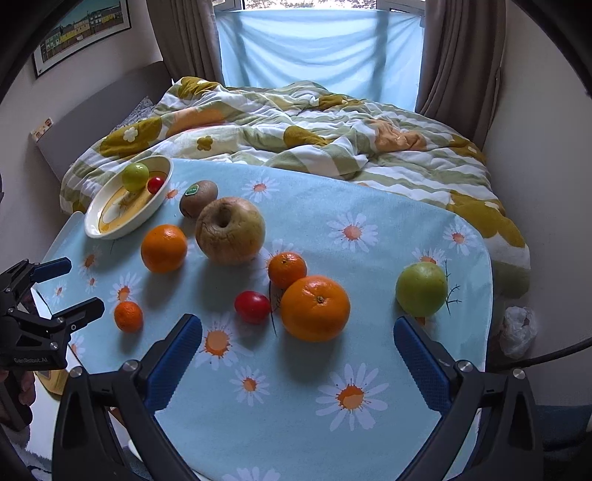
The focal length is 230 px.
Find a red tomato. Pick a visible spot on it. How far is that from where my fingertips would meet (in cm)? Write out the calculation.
Where the fingertips would meet: at (298, 315), depth ~ 12.9 cm
Red tomato: at (252, 306), depth ~ 19.5 cm
Forward = object depth - fingertip depth = 19.5 - 12.9 = 6.6 cm
Right of the fingertips ~ -4.0 cm
Down from the fingertips ~ 1.1 cm
Straight-line distance = sqrt(forward**2 + right**2 + down**2) = sqrt(6.6**2 + (-4.0)**2 + 1.1**2) = 7.8 cm
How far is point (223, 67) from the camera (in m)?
1.120
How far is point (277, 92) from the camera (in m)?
0.994
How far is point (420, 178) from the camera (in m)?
0.603
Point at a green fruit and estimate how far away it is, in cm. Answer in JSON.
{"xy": [421, 289], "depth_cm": 17.8}
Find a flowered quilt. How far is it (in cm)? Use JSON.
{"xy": [296, 126], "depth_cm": 68.5}
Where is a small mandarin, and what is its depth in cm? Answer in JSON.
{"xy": [287, 269], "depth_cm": 20.7}
